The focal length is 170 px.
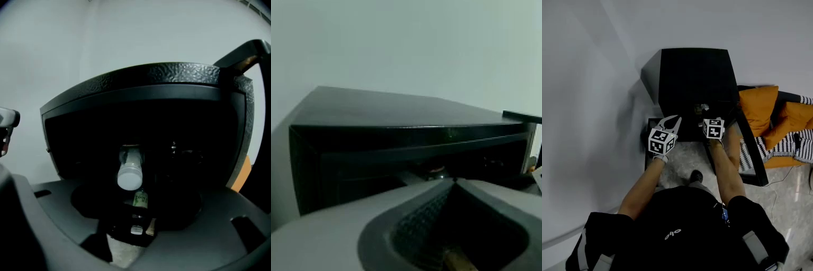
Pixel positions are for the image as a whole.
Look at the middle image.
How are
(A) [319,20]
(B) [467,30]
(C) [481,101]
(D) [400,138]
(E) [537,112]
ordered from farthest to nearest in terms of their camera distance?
(E) [537,112] → (C) [481,101] → (B) [467,30] → (A) [319,20] → (D) [400,138]

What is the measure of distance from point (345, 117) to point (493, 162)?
296 millimetres

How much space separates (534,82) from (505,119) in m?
0.892

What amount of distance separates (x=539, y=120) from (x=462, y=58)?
1.334ft

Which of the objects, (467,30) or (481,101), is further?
(481,101)

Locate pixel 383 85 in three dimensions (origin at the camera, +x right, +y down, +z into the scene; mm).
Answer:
(-71, -143, 482)

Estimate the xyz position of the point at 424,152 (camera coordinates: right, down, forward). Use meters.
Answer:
(0.017, 0.017, 0.170)

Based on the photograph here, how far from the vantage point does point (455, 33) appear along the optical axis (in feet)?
1.654

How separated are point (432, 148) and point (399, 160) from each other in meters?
0.035

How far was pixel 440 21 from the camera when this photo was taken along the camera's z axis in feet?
1.531

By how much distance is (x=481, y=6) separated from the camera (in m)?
0.495

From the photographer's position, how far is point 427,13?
440 millimetres

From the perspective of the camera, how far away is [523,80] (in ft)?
2.492

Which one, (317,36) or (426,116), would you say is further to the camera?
(317,36)

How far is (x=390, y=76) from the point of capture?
0.479 metres

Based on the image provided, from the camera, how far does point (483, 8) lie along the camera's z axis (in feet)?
1.646

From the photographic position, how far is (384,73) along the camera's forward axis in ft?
1.533

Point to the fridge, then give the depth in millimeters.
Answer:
(402, 138), 154 millimeters
